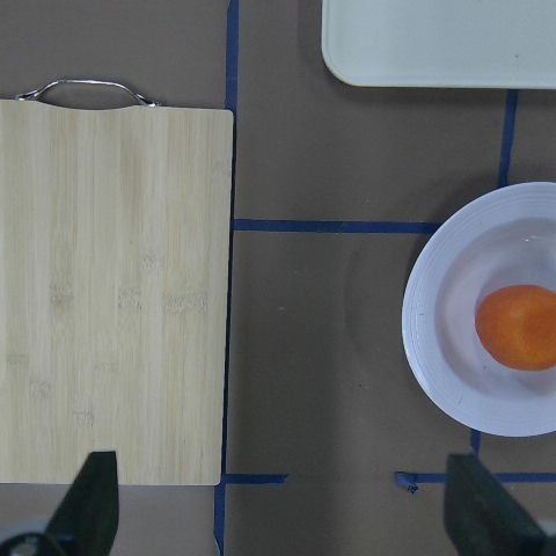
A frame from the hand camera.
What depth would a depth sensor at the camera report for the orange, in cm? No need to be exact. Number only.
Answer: 43
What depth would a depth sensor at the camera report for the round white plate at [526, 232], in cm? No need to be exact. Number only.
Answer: 46
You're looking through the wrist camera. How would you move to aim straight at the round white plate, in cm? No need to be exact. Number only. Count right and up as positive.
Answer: (24, 7)
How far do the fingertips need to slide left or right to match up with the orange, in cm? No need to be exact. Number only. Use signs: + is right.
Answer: 22
